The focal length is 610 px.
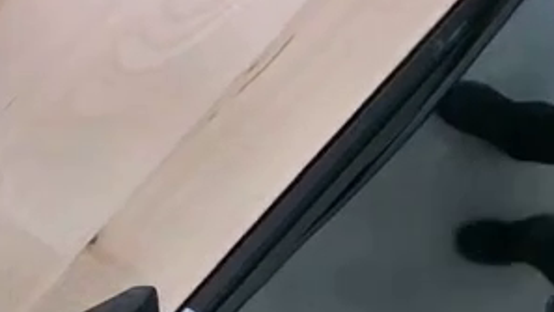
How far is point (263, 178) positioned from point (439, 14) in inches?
4.53

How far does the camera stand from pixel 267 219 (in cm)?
29.2

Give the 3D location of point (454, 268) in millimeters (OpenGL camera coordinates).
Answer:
(386, -243, -1280)

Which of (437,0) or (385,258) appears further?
(385,258)

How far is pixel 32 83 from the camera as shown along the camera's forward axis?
0.857 feet

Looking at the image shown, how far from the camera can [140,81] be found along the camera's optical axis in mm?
271

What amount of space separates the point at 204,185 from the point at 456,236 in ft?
3.536

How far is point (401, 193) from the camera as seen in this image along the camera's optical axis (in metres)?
1.220

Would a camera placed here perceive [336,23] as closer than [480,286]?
Yes

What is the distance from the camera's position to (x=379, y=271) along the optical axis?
1.240 meters

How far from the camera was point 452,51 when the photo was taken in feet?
0.979

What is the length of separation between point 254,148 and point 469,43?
11.6 centimetres

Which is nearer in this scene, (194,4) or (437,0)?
(194,4)

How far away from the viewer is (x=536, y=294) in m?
1.338

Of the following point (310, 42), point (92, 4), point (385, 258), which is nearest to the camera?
point (92, 4)

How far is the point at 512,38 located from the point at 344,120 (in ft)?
3.441

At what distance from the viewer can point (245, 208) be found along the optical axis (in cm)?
28.9

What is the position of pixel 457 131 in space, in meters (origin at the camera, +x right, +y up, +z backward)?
(0.369, 0.048, -1.225)

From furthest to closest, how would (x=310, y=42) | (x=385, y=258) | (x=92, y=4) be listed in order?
(x=385, y=258) → (x=310, y=42) → (x=92, y=4)

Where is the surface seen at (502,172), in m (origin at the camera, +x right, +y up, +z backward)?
(0.480, -0.036, -1.263)

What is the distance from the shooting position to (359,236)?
1.217 m

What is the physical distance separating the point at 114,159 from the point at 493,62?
1.089 meters

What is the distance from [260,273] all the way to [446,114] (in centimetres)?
98.0
